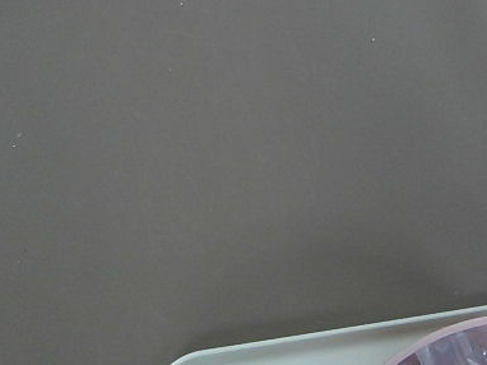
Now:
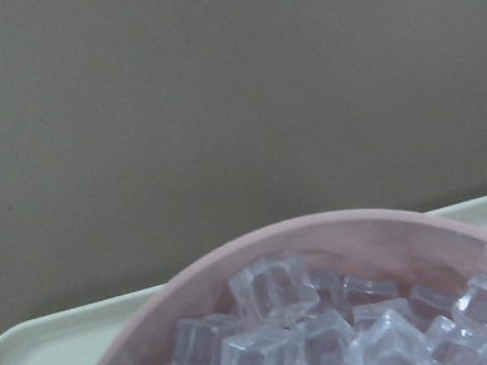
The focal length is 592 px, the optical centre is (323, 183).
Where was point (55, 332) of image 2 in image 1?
[217, 362]
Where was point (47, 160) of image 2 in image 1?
[216, 211]
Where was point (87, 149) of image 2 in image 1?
[251, 207]
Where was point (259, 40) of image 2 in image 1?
[403, 133]
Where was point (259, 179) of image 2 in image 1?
[394, 250]
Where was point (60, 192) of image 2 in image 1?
[225, 240]
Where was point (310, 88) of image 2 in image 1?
[442, 180]
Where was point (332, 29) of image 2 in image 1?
[463, 133]
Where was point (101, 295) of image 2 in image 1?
[255, 333]
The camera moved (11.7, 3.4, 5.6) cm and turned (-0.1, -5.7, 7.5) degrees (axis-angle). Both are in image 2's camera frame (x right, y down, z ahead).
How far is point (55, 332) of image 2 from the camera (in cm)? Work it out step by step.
Match in image 1: (217, 362)
Lens distortion: small
Corrected for the turn = (217, 362) rotated by (0.1, 5.7, -7.5) degrees = (301, 367)
Shift in x = 301 - 55 = 246 px
Pixels from centre = 301 - 323 = -22 px
Depth = (focal length · move right - pixels from centre · move ahead) / shift = (592 · 11.7 - (-22) · 5.6) / 246 = (6926.4 - (-123.2)) / 246 = 7049.6 / 246 = 28.7 cm
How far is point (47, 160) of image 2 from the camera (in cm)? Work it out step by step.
Match in image 1: (216, 211)
Lens distortion: small
Corrected for the turn = (216, 211) rotated by (0.1, 5.7, -7.5) degrees = (280, 219)
Shift in x = 280 - 47 = 233 px
Pixels from centre = 280 - 323 = -43 px
Depth = (focal length · move right - pixels from centre · move ahead) / shift = (592 · 11.7 - (-43) · 5.6) / 233 = (6926.4 - (-240.8)) / 233 = 7167.2 / 233 = 30.8 cm
